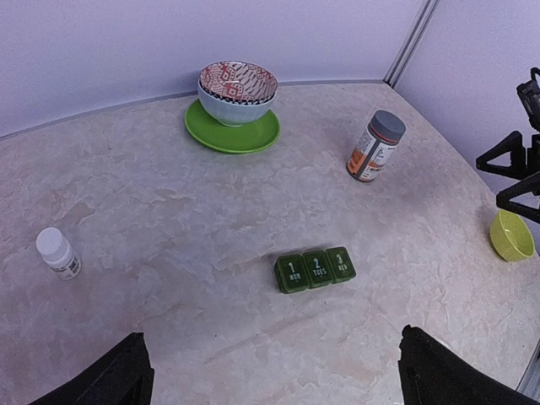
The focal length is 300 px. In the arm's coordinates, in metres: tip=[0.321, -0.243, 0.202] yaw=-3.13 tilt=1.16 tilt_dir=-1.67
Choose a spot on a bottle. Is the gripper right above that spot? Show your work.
Bottle: pixel (56, 252)
Spot straight below the gripper: (223, 387)
Gap right in the picture ≈ -0.170 m
Gap up in the picture ≈ 0.089 m
Picture right, in the arm's axes = (cos(yaw), sin(yaw)) = (cos(-3.13), sin(-3.13)) = (-1.000, -0.012)
Picture up, in the arm's axes = (-sin(yaw), cos(yaw)) = (0.012, -1.000)
Move = gap right × picture right + gap up × picture up = -0.170 × (-1.000, -0.012) + 0.089 × (0.012, -1.000) = (0.171, -0.087) m
Target = tip + move = (0.321, -0.243) + (0.171, -0.087) = (0.492, -0.330) m
Length of the move = √(0.171² + (-0.087)²) = 0.192 m
Lined up (within 0.02 m)? 0.192 ≥ 0.02, so no
